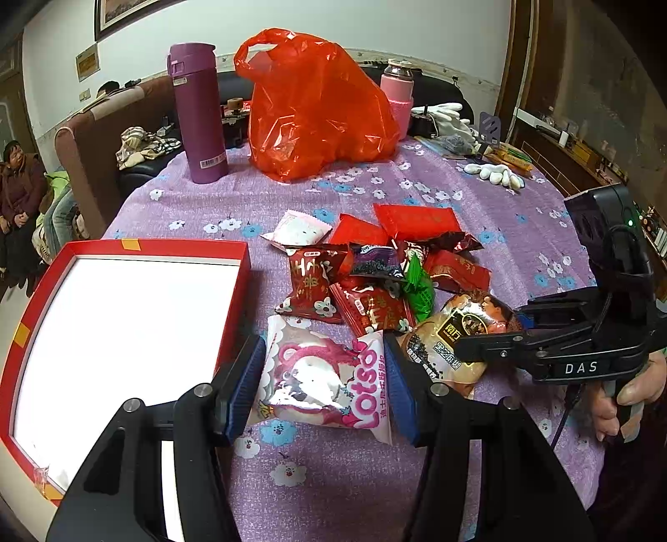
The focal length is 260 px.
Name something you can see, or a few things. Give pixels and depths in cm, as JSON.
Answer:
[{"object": "pink Lotso snack packet", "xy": [321, 375], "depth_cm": 9.5}, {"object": "red plastic bag", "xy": [317, 104], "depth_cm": 29.5}, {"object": "pink-sleeved bottle", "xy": [398, 91], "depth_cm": 40.3}, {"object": "purple flowered tablecloth", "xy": [333, 479], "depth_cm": 12.1}, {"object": "purple flask", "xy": [199, 113], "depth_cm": 27.3}]

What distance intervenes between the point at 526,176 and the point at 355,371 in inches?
25.69

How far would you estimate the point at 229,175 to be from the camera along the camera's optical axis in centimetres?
35.0

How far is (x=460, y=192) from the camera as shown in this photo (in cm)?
34.6

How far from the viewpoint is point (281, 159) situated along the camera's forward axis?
0.328 m

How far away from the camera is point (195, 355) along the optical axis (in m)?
0.170

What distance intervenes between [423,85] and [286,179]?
1455 mm

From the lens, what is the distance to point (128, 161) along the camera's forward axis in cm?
91.7

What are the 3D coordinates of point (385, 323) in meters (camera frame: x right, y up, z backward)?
(0.047, -0.037, -0.182)

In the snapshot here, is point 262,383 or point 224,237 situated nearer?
point 262,383

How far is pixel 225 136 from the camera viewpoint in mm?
421

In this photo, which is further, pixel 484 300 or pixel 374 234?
pixel 374 234

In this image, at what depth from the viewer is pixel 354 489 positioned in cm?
11.6

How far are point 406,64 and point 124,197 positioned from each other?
1.387 meters

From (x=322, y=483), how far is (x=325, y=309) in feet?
0.415

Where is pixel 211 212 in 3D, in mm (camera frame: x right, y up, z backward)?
(-134, 76, -292)

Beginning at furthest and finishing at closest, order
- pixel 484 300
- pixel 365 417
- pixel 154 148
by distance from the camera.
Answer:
pixel 154 148, pixel 484 300, pixel 365 417

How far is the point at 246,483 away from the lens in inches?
4.51
